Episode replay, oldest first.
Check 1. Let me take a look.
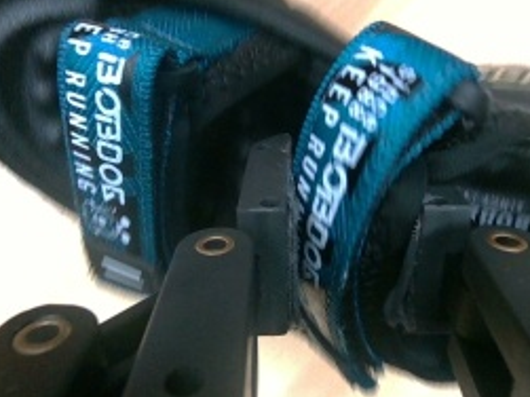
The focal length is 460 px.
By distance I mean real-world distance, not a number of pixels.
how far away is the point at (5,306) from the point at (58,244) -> 28 millimetres.
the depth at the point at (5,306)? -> 166 millimetres.
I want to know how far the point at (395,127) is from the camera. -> 78 millimetres.
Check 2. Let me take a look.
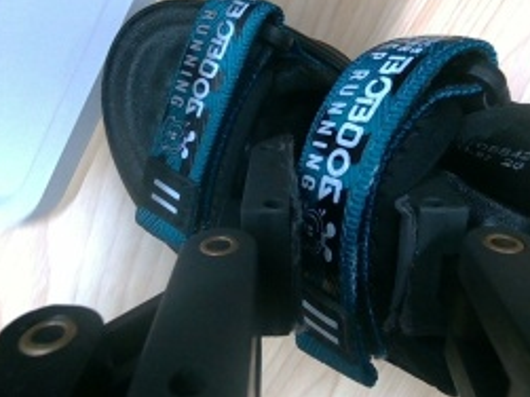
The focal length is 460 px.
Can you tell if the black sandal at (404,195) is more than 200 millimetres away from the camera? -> No.
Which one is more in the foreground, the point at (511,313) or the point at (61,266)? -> The point at (511,313).
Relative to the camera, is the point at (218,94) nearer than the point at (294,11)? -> Yes.
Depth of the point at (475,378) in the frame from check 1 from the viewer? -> 73 millimetres.
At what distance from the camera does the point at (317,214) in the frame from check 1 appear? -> 91 millimetres.
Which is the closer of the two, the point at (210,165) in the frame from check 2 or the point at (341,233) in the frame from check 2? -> The point at (341,233) in the frame from check 2.
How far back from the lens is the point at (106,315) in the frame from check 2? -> 183 millimetres.
